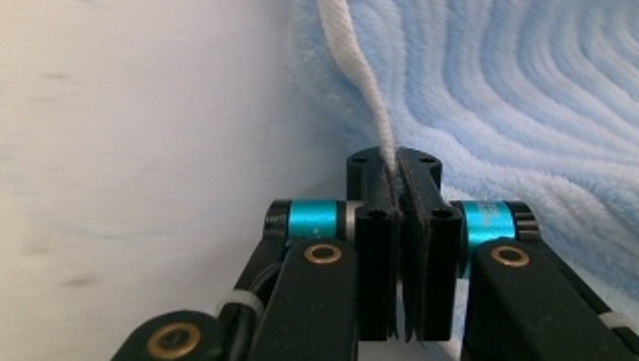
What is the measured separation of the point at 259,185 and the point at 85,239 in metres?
0.045

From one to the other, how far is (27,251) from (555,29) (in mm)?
197

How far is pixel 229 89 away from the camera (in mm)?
143

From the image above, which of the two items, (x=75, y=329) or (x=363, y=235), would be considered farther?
(x=75, y=329)

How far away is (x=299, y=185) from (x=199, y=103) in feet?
0.138

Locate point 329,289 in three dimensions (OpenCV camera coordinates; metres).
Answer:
(0.002, 0.016, 0.063)

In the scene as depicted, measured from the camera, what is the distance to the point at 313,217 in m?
0.083

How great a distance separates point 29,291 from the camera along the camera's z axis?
104 mm

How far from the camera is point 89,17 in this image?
15.0 cm

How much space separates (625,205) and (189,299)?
0.129 m

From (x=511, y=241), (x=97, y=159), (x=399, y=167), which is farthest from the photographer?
(x=97, y=159)

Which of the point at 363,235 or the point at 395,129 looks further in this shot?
the point at 395,129

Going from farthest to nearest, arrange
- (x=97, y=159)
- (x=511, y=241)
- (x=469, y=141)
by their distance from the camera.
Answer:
(x=469, y=141) → (x=97, y=159) → (x=511, y=241)

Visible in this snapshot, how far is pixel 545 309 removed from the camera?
0.191 feet

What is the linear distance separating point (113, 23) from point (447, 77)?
0.389 ft

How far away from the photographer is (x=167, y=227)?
0.116 metres

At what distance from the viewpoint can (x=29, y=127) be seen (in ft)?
0.411

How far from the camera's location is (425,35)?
15.0 centimetres

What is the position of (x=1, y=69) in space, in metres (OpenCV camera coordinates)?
(-0.095, -0.033, 0.134)

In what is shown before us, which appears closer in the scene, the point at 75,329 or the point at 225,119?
the point at 75,329

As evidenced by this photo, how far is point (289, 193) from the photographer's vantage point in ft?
0.416

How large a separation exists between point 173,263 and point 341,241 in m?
0.056

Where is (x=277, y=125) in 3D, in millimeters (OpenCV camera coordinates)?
(-13, -17, 138)
